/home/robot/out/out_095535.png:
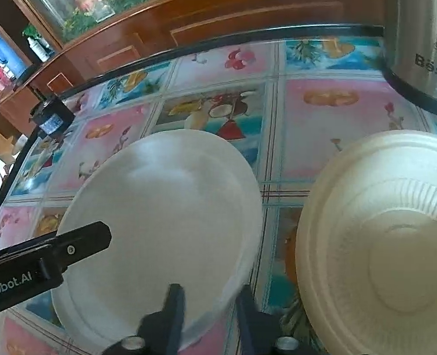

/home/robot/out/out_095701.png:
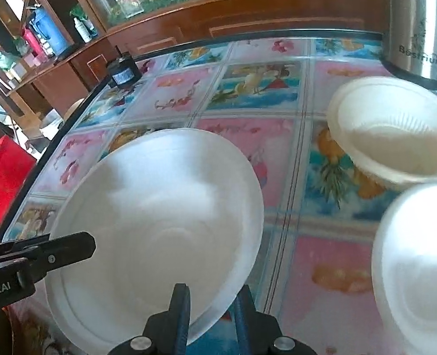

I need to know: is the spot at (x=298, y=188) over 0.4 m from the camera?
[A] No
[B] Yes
[A] No
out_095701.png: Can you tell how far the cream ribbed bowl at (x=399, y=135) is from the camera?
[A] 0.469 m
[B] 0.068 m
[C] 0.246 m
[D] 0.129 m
[C] 0.246 m
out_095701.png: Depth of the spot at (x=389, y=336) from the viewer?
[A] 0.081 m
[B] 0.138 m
[B] 0.138 m
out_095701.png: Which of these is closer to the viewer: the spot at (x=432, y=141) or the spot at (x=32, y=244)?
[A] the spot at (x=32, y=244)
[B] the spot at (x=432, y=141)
[A] the spot at (x=32, y=244)
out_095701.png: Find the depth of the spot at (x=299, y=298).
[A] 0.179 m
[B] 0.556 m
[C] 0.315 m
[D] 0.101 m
[A] 0.179 m
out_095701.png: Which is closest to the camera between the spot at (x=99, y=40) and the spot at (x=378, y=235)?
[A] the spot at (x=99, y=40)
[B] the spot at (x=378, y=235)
[B] the spot at (x=378, y=235)
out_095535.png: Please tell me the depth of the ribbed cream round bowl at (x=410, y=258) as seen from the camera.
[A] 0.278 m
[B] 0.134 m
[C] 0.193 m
[B] 0.134 m
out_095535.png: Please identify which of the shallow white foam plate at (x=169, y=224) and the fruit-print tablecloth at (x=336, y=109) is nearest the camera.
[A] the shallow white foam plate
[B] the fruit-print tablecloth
[A] the shallow white foam plate
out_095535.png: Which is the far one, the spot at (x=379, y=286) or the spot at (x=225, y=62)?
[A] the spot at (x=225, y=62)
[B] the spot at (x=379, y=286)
[A] the spot at (x=225, y=62)
